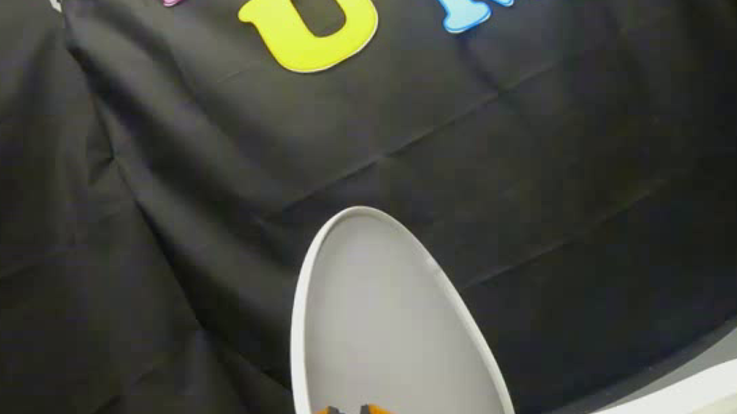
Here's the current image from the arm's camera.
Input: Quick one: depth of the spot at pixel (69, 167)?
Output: 877 mm
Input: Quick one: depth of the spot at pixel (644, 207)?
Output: 871 mm
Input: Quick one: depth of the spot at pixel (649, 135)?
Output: 840 mm
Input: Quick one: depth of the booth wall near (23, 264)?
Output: 695 mm
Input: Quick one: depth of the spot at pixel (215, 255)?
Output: 996 mm
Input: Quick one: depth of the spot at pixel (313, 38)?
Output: 906 mm
